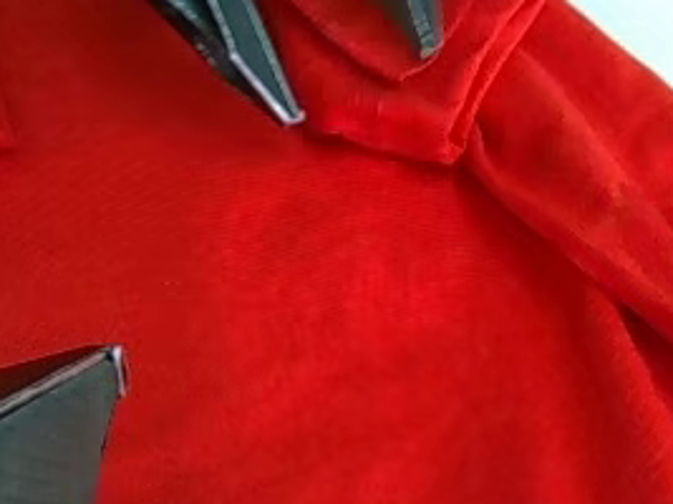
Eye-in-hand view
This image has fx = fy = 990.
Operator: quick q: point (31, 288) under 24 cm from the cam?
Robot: Yes
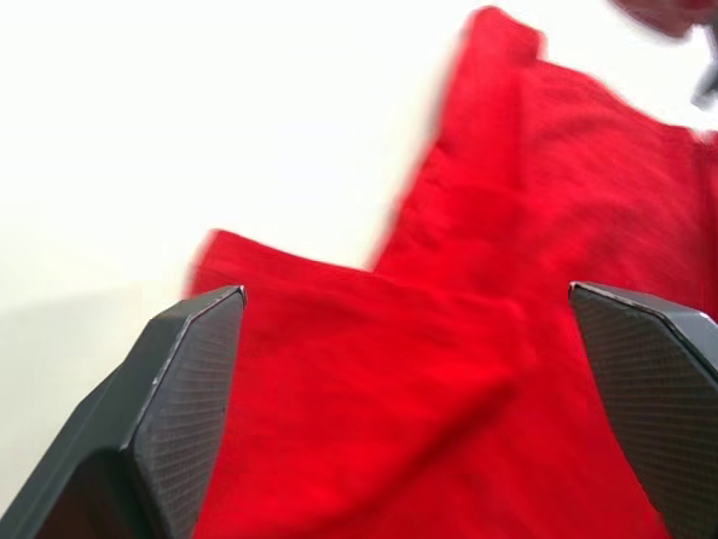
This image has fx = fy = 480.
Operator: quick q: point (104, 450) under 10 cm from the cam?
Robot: Yes
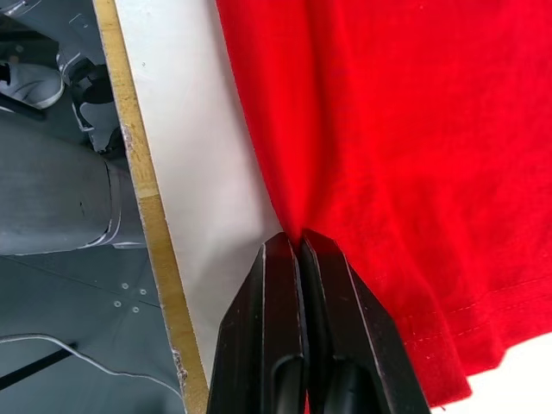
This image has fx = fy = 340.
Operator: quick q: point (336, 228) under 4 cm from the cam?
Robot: No
